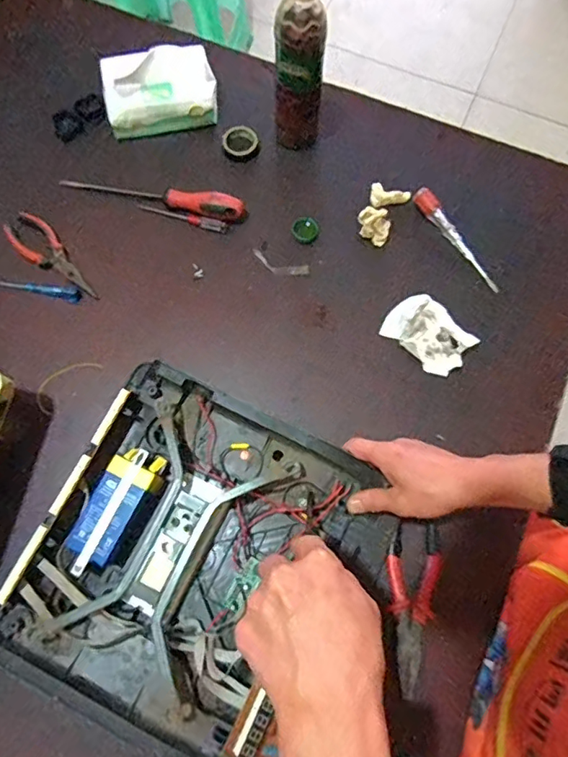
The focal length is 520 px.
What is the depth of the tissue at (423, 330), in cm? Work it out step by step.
Opposite edges: (392, 308), (462, 365)
Real size across the view ≈ 10.9 cm
Size in the image = √((462 − 392)² + (365 − 308)²) = 90 px
Distance = focal length × real size / size in the image = 520 × 10.9 / 90 = 63.0 cm
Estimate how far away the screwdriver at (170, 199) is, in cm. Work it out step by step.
Opposite edges: (62, 180), (243, 220)
Real size across the view ≈ 24.4 cm
Size in the image = √((243 − 62)² + (220 − 180)²) = 185 px
Distance = focal length × real size / size in the image = 520 × 24.4 / 185 = 68.6 cm
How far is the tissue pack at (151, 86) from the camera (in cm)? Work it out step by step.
Opposite edges: (103, 99), (216, 81)
Real size across the view ≈ 15.5 cm
Size in the image = √((216 − 103)² + (99 − 81)²) = 114 px
Distance = focal length × real size / size in the image = 520 × 15.5 / 114 = 70.7 cm
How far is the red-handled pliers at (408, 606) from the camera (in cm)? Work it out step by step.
Opposite edges: (401, 523), (401, 695)
Real size across the view ≈ 17.6 cm
Size in the image = 695 − 523 = 172 px
Distance = focal length × real size / size in the image = 520 × 17.6 / 172 = 53.2 cm
